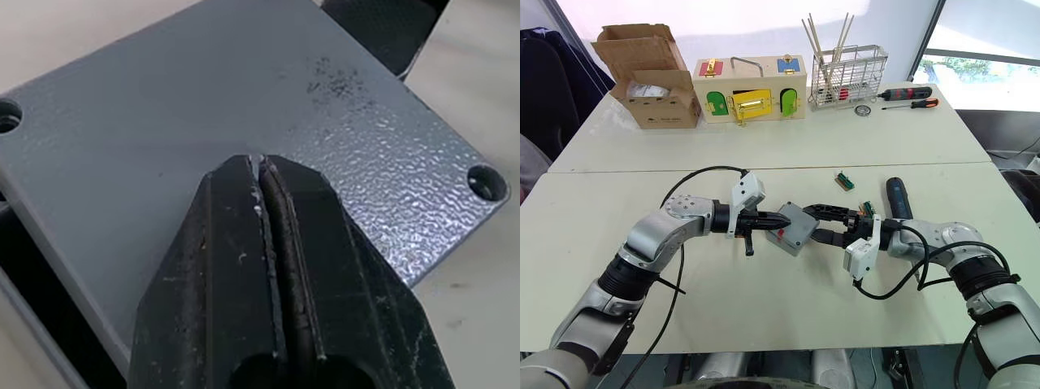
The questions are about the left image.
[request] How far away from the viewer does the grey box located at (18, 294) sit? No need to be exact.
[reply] approximately 11 centimeters
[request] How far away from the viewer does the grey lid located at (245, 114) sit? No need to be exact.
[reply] approximately 12 centimeters
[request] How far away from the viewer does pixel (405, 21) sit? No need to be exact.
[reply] approximately 17 centimeters
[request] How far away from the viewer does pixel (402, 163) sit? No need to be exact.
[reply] approximately 12 centimeters
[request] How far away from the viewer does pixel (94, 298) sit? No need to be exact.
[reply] approximately 9 centimeters
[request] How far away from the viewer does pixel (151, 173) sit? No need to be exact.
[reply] approximately 10 centimeters
